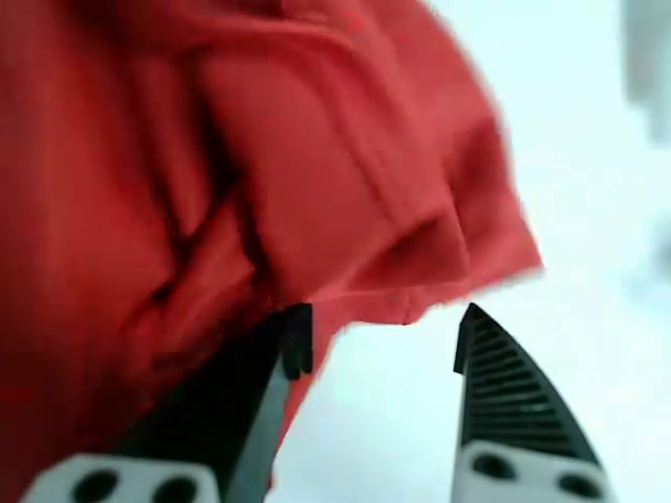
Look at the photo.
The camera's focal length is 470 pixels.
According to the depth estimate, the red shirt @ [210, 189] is 4.6 inches from the camera.
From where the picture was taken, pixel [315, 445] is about 7.0 inches away.
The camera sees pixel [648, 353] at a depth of 6.3 inches.
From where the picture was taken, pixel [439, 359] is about 6.5 inches away.
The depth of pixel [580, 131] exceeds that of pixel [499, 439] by 2.1 inches.
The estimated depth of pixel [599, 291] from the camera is 6.0 inches.
